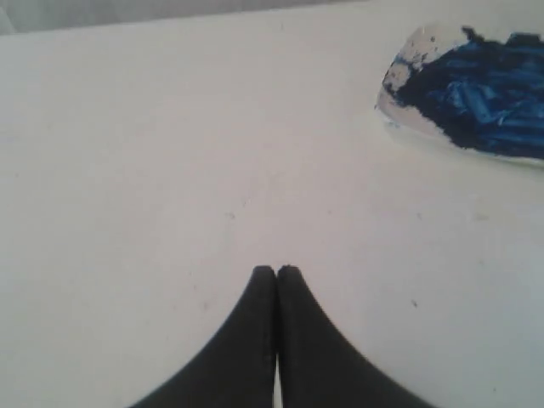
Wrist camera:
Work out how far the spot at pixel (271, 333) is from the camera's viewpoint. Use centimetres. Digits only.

8.4

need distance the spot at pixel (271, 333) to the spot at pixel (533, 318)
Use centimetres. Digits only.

21.1

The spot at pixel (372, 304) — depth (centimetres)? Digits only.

24.6

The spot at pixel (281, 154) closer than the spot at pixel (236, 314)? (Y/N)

N

